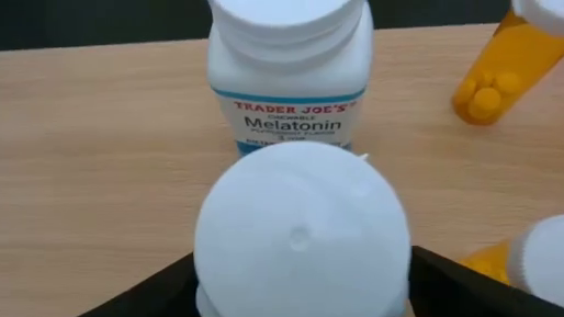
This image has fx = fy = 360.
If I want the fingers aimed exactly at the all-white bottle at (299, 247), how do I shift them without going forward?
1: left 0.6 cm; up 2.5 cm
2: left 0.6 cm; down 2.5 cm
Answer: 1
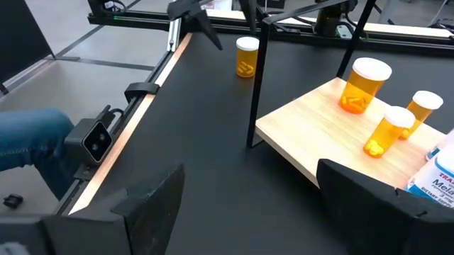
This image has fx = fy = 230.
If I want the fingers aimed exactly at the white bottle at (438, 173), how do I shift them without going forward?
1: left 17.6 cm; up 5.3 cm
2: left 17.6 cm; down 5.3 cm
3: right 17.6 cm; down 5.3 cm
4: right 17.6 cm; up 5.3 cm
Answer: 3
